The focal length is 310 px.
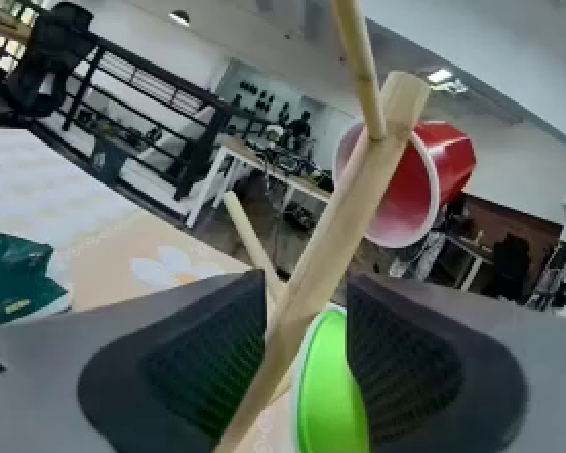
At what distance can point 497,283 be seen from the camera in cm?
307.0

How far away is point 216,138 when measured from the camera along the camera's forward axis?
8.532 ft

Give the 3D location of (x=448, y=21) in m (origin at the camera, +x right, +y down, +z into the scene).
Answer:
(1.476, -1.711, 2.081)

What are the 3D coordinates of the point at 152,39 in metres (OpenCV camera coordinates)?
(-2.262, -2.944, 4.318)

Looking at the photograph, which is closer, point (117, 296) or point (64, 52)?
point (117, 296)

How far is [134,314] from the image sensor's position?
0.271ft

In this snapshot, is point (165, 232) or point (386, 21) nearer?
point (165, 232)

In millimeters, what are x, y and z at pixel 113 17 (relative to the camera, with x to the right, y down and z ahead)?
(-3029, -3335, 4138)

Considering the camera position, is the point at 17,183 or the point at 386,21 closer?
the point at 17,183

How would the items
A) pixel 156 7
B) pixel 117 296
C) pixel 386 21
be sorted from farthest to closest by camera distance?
pixel 156 7 → pixel 386 21 → pixel 117 296

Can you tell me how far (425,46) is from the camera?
217.2cm

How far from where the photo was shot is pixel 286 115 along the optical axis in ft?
16.159

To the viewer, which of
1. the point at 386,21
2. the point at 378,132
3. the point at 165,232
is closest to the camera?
the point at 378,132

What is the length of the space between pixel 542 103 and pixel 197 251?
3252mm

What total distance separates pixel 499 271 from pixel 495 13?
8.722 ft

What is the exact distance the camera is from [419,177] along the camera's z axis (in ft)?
0.478

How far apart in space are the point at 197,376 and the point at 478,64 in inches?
120.94

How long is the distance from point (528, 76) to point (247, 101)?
13.442 ft

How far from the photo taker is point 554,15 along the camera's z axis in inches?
75.52

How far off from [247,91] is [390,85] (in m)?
5.231

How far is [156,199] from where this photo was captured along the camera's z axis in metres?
2.561

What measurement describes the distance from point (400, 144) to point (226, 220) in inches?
121.26

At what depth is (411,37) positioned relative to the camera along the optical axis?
2.161 m
